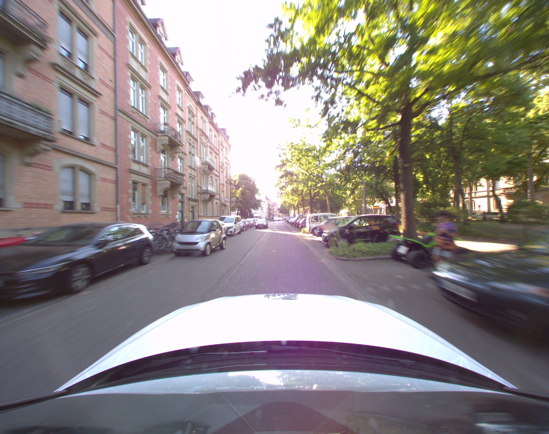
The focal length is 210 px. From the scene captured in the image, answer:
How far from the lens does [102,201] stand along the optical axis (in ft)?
38.2

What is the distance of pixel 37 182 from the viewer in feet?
27.9

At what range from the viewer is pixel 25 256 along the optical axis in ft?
13.2

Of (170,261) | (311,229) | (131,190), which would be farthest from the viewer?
(311,229)

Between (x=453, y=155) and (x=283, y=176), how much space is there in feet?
62.4

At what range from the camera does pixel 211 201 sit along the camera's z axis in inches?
1200

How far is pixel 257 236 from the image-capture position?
681 inches

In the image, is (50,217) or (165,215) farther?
(165,215)

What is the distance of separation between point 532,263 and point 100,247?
809cm

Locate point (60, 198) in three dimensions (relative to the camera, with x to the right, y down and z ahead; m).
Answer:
(-9.99, -0.77, 9.42)

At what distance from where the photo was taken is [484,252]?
10.7 ft

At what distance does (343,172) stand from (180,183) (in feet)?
47.4

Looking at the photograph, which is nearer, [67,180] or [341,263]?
[341,263]

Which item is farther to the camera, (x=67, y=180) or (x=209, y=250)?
(x=67, y=180)

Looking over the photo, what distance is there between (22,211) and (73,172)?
3021 millimetres

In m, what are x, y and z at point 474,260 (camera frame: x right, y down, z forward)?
(2.86, 0.64, 2.99)

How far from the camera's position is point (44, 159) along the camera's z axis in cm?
879

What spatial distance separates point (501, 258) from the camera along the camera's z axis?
9.59ft

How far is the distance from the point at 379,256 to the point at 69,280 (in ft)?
27.1

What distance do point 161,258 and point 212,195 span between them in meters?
19.8

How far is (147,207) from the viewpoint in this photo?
15711mm

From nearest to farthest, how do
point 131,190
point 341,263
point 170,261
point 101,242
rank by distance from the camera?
point 101,242
point 341,263
point 170,261
point 131,190

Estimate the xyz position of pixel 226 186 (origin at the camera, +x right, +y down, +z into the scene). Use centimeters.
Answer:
(-987, -545, 3896)
